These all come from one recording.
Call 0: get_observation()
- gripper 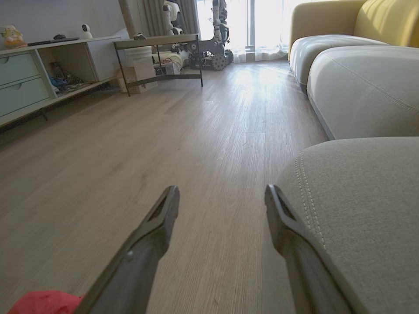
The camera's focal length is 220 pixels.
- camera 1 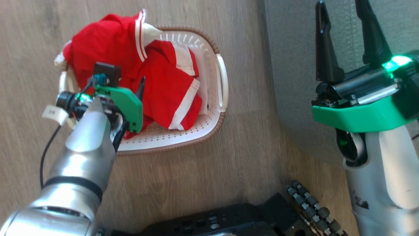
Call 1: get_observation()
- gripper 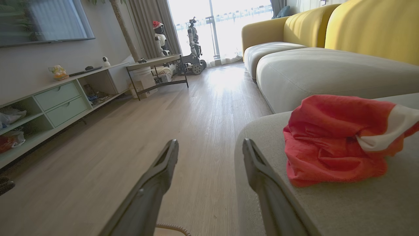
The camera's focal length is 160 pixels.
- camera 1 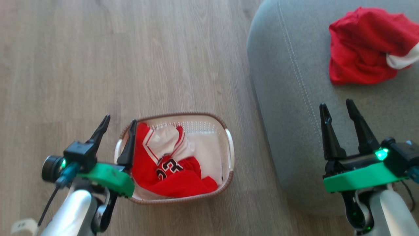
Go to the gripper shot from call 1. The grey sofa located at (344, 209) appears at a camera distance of 20 centimeters.
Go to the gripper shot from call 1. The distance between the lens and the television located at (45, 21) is 159 centimeters.
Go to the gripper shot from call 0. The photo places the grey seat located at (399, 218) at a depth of 17 centimeters.
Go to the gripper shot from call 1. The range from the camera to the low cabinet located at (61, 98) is 140 centimeters.
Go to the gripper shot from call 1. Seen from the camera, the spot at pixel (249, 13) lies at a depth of 330 centimeters.
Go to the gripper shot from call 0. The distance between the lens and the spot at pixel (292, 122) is 119 centimeters.
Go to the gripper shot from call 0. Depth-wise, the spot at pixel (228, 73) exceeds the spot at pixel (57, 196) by 173 centimeters.
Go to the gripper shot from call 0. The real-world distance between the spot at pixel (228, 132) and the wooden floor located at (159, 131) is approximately 41 centimeters.
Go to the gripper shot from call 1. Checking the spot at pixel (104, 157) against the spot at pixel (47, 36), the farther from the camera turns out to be the spot at pixel (47, 36).
